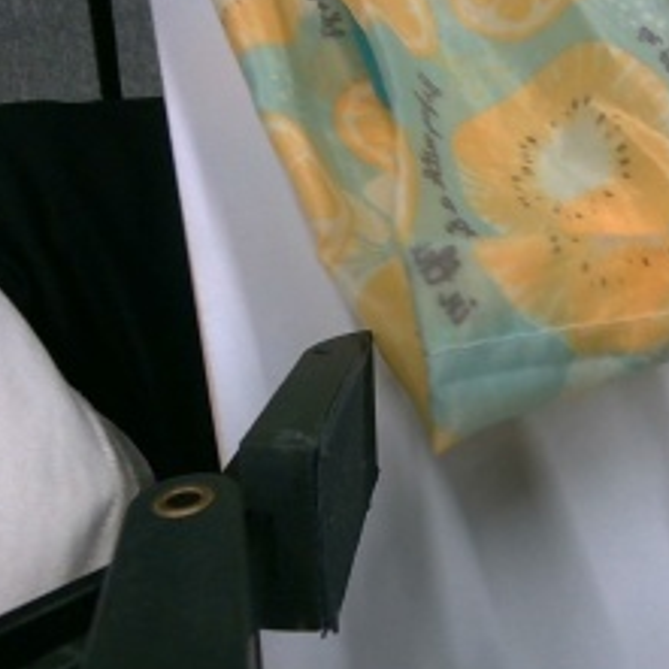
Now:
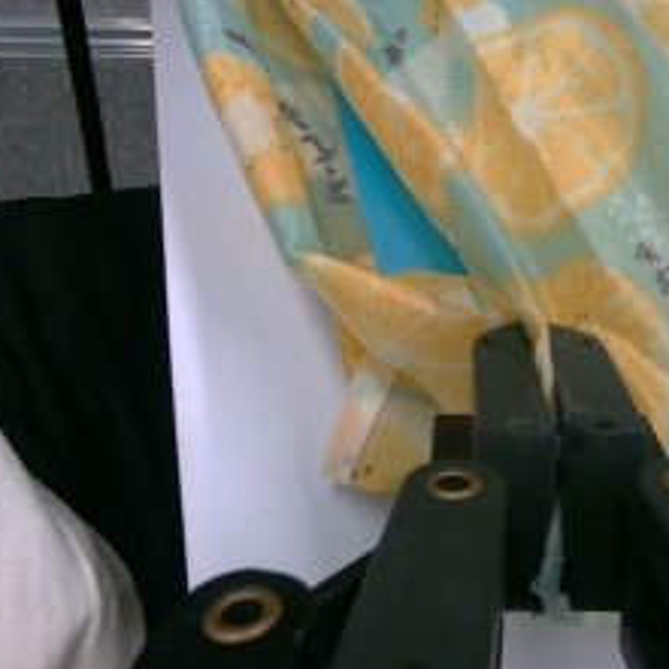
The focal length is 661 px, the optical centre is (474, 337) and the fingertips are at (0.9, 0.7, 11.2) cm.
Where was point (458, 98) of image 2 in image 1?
out of view
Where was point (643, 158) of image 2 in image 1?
out of view
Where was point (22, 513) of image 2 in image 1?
[47, 393]
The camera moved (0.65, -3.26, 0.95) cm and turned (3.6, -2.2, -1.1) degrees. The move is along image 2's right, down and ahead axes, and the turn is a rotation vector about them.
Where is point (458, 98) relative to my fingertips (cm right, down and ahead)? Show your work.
Match in image 1: out of view, so can't triangulate
Estimated depth ≈ 12.9 cm
Right of the camera = (x - centre x) × depth / focal length = (458 - 474) × 12.9 / 661 = -0.3 cm
Down from the camera = (y - centre y) × depth / focal length = (98 - 337) × 12.9 / 661 = -4.7 cm
From the fingertips = (right, down, depth) - fingertips = (-0.3, -4.7, 12.9) - (0.9, 0.7, 11.2) = (-1.2, -5.4, 1.7) cm
Between the fingers? no
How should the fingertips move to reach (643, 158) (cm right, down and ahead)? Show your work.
Match in image 1: out of view, so can't triangulate
Estimated depth ≈ 10.9 cm
Right of the camera = (x - centre x) × depth / focal length = (643 - 474) × 10.9 / 661 = 2.8 cm
Down from the camera = (y - centre y) × depth / focal length = (158 - 337) × 10.9 / 661 = -3.0 cm
From the fingertips = (right, down, depth) - fingertips = (2.8, -3.0, 10.9) - (0.9, 0.7, 11.2) = (1.9, -3.7, -0.3) cm
Between the fingers? no
